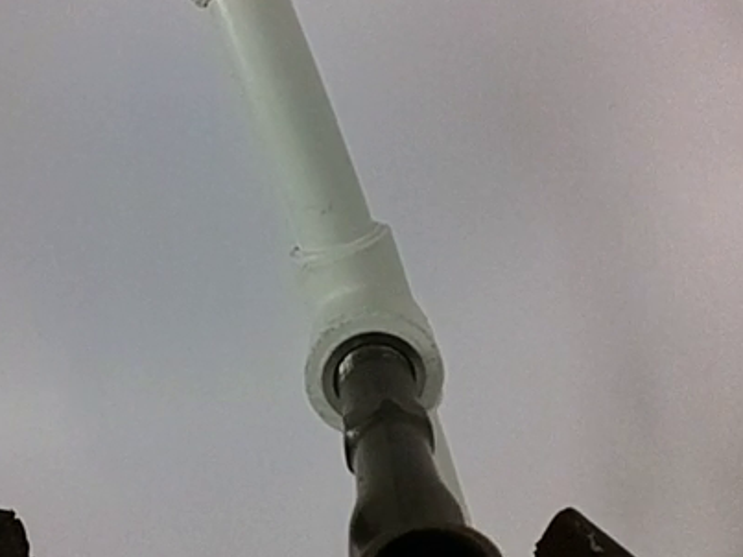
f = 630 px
<question>In this wrist-cam shot, is the socket at (362,296) right of the fingers? (Y/N)</question>
<answer>Y</answer>
<question>I'm trying to aim at the black faucet at (400,489) — tell me the sideways and up/down shift. Answer in a sentence.</question>
<answer>Translate 0.017 meters right and 0.010 meters up.</answer>
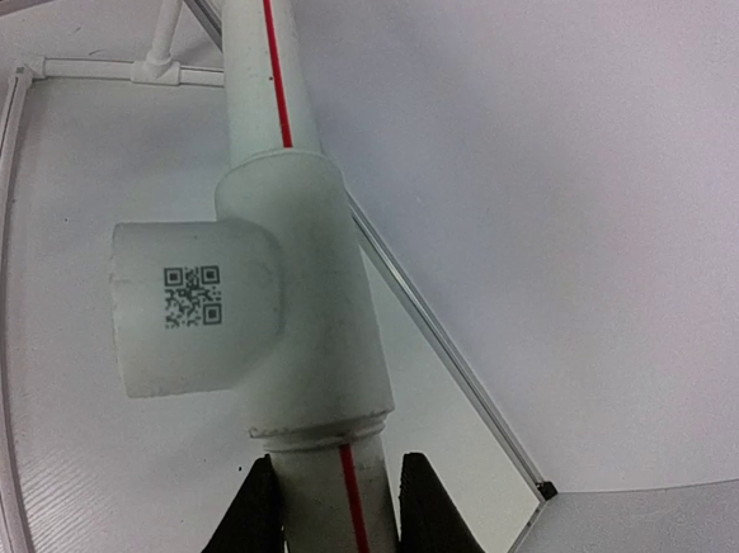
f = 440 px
<question>In this wrist-cam shot, is the tee at (283,315) right of the fingers? (Y/N)</question>
<answer>N</answer>
<question>I'm trying to aim at the red-striped white pipe at (279,88) — tell me the sideways and up/down shift. Answer in a sentence.</question>
<answer>Translate 0.020 meters left and 0.078 meters up.</answer>
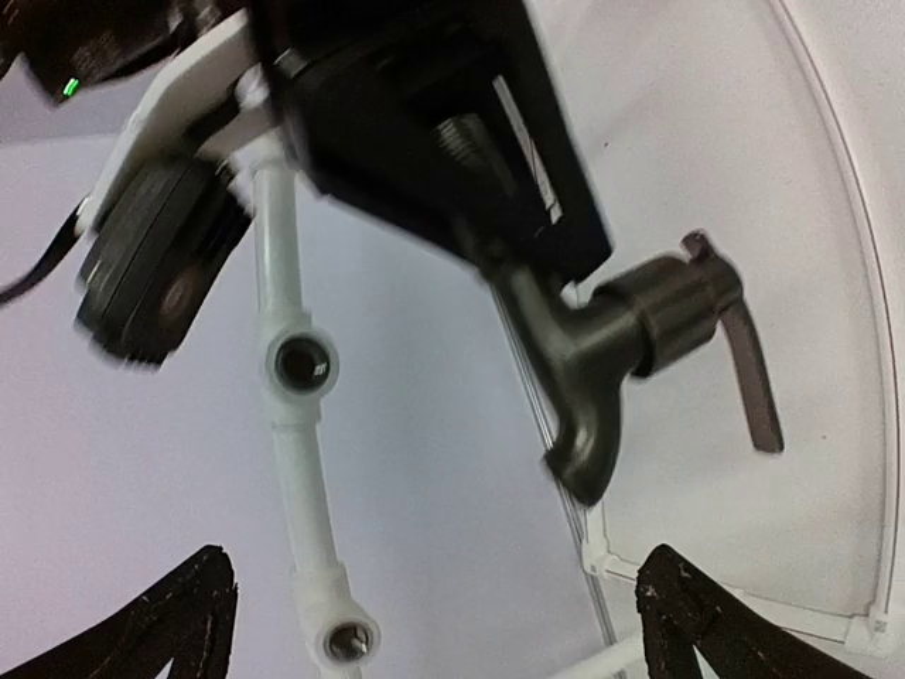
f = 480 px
<question>In this wrist-cam shot, is the faucet at (637,340) right of the fingers? (Y/N)</question>
<answer>Y</answer>
